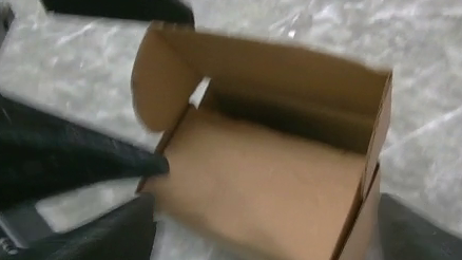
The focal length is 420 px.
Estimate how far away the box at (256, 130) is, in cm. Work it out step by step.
True span ≈ 10.0 cm
Edge pixels: (237, 252), (270, 43)
Span in the image = √((270 − 237)² + (252 − 43)²) = 212 px
Distance from the camera = focal length × true span / span in the image = 420 × 10.0 / 212 = 19.8 cm
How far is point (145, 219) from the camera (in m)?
0.14
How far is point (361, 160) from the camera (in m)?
0.20
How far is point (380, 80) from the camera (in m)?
0.16
